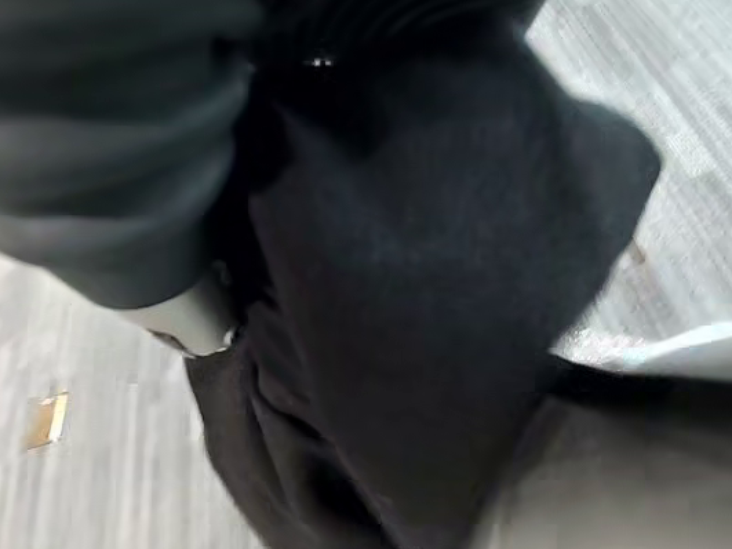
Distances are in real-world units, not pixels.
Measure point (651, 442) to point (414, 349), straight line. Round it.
about 4 cm
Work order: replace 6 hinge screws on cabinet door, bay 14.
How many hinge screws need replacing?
The work order calls for 6 hinge screws.
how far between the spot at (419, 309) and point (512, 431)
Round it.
about 3 cm
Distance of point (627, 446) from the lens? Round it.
about 7 cm
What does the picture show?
A blurry close view of someone in dark clothing with a dark grey sleeve, above a pale grey plank-patterned floor.
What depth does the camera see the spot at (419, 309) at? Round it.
about 7 cm
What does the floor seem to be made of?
It seems to be made of wood or wood-look planks.
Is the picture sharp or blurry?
Blurry
